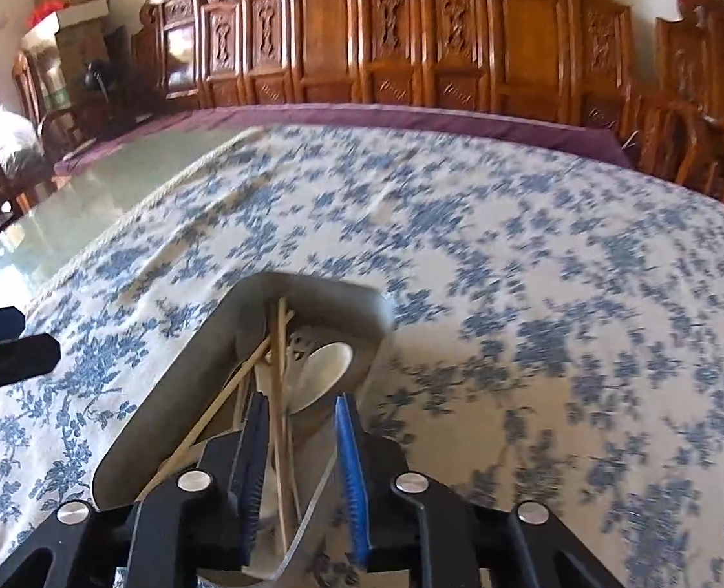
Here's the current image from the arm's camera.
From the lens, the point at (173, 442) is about 227 millimeters away.
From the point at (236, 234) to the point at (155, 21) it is 1689 millimeters.
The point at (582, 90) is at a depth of 983 millimeters.
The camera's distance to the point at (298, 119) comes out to 1160 millimeters.
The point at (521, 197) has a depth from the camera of 475 millimeters.
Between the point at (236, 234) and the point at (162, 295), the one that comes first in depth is the point at (162, 295).
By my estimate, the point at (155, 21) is 1338 millimeters from the camera.
